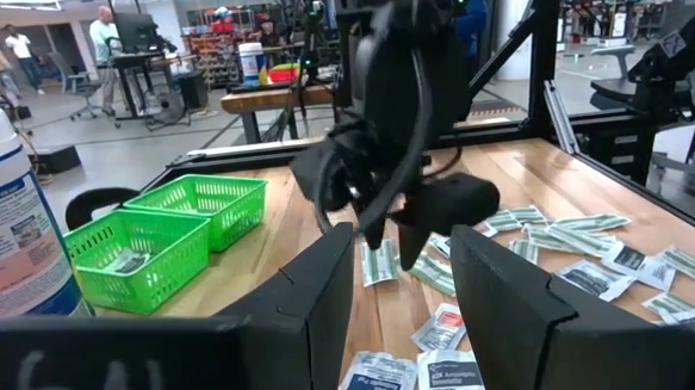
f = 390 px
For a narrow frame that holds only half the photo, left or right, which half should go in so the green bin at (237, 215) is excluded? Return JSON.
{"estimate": "right"}

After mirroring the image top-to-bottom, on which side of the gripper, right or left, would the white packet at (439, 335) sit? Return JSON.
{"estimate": "right"}

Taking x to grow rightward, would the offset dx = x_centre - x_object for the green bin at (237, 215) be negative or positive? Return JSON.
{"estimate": "positive"}

